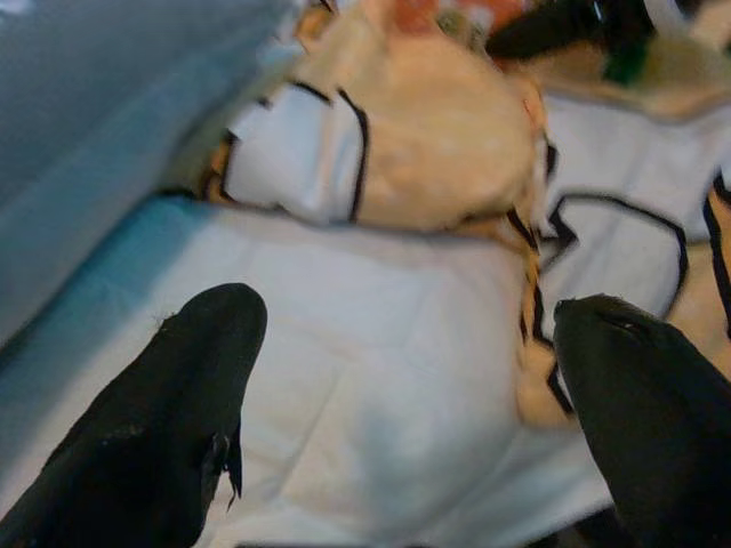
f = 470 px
Guess how far point <419, 393> is from the lens.
[a] 18.1 inches
[b] 10.7 inches
[b]
Give an estimate of the distance between point <650, 417> and point <419, 393>.
[a] 16.1 inches
[b] 31.8 inches
[c] 4.2 inches
[d] 8.2 inches
[d]
Can you tell how far point <299, 224> is from the camera?
[a] 21.7 inches
[b] 12.3 inches
[b]
Estimate how far from the lens point <471, 408> is.
[a] 3.6 inches
[b] 5.2 inches
[c] 10.8 inches
[d] 7.5 inches
[c]
camera to point <650, 417> distance pls
[a] 2.8 inches
[b] 1.6 inches
[a]
